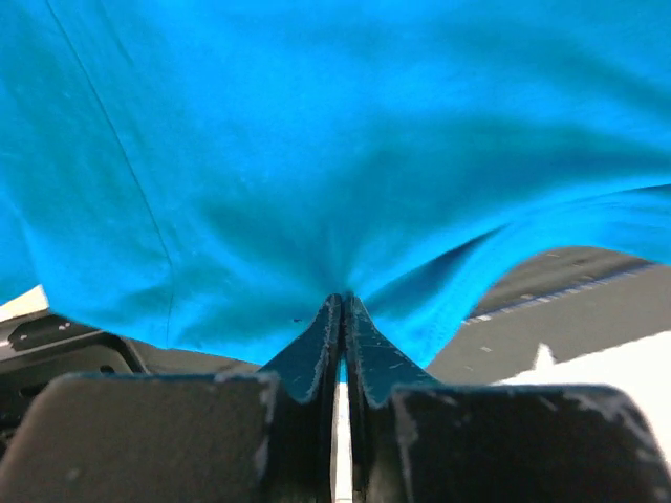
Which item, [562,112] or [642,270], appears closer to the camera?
[562,112]

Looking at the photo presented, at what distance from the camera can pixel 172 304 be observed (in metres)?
0.180

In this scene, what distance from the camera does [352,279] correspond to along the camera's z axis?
0.175 metres

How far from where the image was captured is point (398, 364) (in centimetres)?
8.5

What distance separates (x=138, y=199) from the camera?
16.6cm

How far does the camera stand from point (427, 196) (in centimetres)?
16.9

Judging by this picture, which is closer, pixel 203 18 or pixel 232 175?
pixel 203 18

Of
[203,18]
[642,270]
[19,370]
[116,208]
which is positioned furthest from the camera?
[642,270]

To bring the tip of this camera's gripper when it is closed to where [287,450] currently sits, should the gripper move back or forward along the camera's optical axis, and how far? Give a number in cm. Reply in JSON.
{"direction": "back", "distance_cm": 10.9}

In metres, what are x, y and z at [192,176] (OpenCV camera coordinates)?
(-0.060, -0.031, 0.165)

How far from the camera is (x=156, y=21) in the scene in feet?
0.466

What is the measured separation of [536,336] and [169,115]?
0.218 m

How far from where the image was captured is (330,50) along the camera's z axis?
15.2cm

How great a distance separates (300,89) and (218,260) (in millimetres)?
78

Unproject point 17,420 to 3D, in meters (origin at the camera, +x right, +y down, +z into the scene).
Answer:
(-0.164, 0.086, 0.206)

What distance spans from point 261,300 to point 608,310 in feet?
0.640

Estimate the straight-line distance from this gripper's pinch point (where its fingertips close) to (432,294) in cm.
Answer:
4.7

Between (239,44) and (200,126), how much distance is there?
0.034m

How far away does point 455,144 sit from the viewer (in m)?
0.164

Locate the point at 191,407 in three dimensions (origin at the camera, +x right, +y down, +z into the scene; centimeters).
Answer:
(-1.2, 1.2, 3.3)

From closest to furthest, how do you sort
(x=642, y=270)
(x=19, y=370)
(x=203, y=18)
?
(x=203, y=18)
(x=19, y=370)
(x=642, y=270)

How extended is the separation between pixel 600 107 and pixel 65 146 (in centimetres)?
20.7

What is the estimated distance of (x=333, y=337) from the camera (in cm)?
10.3

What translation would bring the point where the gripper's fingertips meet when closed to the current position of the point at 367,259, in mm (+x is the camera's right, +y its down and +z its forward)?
(10, -16, 25)

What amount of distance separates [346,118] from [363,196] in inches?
1.26

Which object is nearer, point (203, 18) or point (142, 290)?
point (203, 18)

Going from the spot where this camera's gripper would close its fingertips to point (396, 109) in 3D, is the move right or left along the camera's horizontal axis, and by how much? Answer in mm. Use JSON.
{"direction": "right", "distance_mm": 21}
